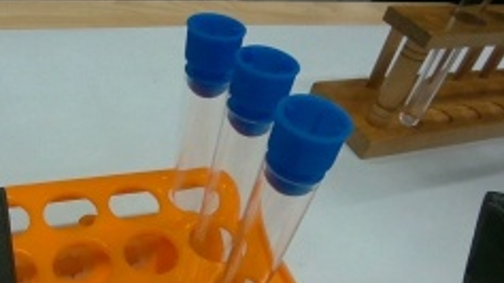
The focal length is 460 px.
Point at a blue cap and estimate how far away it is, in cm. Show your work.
Location: (215, 32)
Opposite edges: (196, 91), (219, 16)
Apparent size = √((219 − 196)² + (91 − 16)²) = 78 px
True size ≈ 2.2 cm
Depth = focal length × true size ÷ apparent size = 460 × 2.2 ÷ 78 = 13.0 cm
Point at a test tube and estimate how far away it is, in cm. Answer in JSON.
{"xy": [313, 126], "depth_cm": 9.9}
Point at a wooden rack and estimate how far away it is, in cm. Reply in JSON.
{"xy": [498, 98], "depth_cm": 35.7}
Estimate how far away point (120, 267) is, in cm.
14.6
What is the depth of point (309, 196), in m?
0.110
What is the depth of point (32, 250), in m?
0.145
